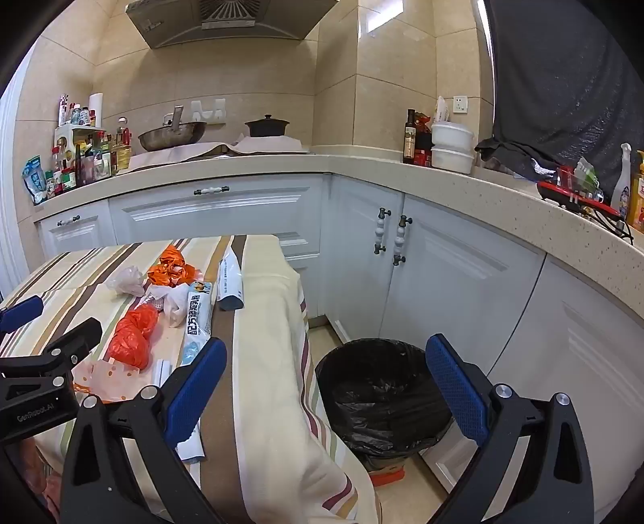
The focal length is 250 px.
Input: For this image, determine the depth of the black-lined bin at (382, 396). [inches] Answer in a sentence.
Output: The depth at the black-lined bin at (382, 396) is 18.6 inches.
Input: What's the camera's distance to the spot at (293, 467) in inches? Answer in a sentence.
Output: The distance from the camera to the spot at (293, 467) is 5.1 inches.
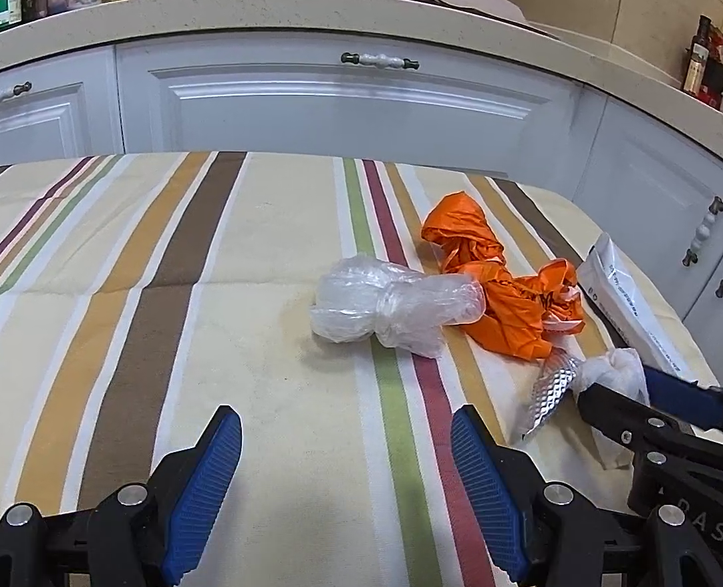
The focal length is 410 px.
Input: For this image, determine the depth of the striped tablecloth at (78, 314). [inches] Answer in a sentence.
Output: The depth at the striped tablecloth at (78, 314) is 7.4 inches.
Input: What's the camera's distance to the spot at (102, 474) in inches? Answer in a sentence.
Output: The distance from the camera to the spot at (102, 474) is 5.0 inches.
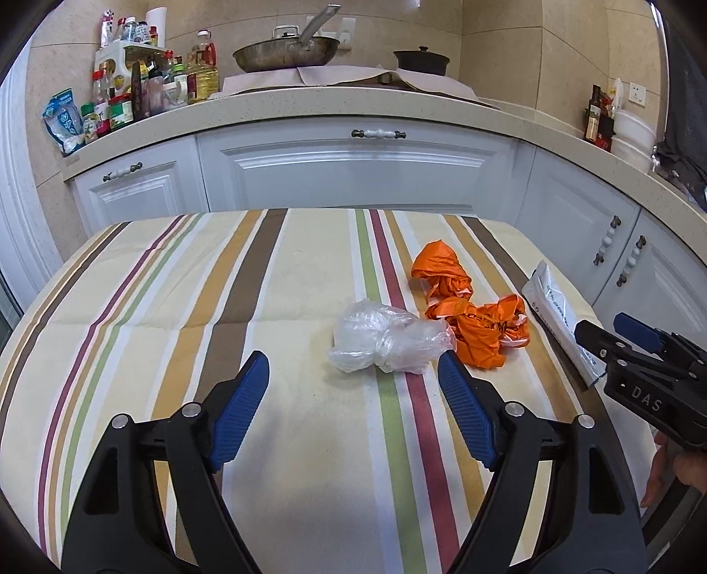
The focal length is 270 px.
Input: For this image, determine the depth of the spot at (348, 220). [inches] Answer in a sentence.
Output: The depth at the spot at (348, 220) is 13.6 inches.
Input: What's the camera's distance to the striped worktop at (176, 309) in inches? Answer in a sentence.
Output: The distance from the camera to the striped worktop at (176, 309) is 8.2 inches.
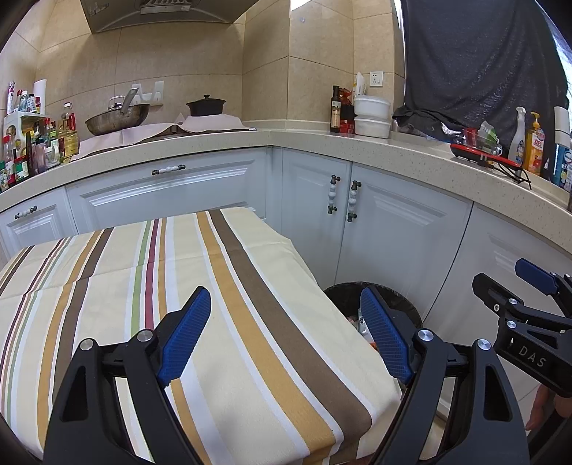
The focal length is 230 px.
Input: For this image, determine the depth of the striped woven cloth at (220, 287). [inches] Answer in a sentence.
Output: The depth at the striped woven cloth at (220, 287) is 11.3 inches.
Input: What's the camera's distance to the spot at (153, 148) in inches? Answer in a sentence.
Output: The distance from the camera to the spot at (153, 148) is 22.9 inches.
